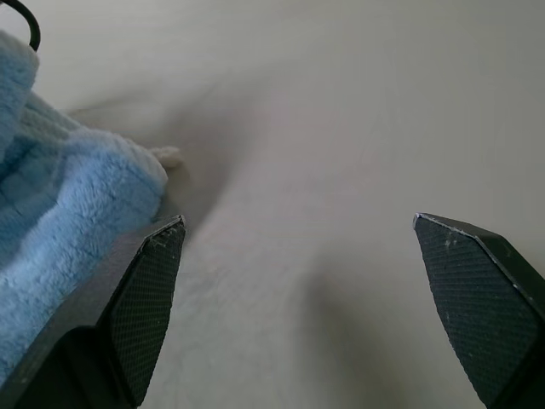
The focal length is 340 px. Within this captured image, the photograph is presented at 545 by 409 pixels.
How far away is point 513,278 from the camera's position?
6.4 cm

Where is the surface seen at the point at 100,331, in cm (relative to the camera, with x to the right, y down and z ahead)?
(-2.8, 2.1, 5.5)

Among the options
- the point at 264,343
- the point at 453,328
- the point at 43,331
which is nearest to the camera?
the point at 43,331

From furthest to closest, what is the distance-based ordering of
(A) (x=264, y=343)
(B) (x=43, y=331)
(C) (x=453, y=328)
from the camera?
(A) (x=264, y=343) > (C) (x=453, y=328) > (B) (x=43, y=331)

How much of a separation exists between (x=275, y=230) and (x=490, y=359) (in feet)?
0.296

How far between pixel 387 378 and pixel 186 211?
108 millimetres

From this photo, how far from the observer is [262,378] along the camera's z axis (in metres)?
0.112

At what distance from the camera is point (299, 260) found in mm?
133

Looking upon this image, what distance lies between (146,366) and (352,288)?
7.4 centimetres

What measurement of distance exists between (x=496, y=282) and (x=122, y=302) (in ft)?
0.238

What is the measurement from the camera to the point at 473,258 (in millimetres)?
73

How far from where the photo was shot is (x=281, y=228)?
14.4 cm

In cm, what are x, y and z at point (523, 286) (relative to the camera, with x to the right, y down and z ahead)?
(4.8, 1.5, 6.2)

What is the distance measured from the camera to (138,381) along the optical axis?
67 mm

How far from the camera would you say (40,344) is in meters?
0.054

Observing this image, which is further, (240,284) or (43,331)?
(240,284)

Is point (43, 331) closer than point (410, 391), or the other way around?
point (43, 331)

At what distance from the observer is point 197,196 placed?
165mm

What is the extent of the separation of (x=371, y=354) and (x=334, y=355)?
0.012 m

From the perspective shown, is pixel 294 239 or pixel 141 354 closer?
pixel 141 354

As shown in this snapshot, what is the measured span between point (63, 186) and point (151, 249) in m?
0.077

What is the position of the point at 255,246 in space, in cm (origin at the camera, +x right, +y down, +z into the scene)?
(-0.5, 1.8, 14.2)

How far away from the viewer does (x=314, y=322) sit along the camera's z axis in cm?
11.8
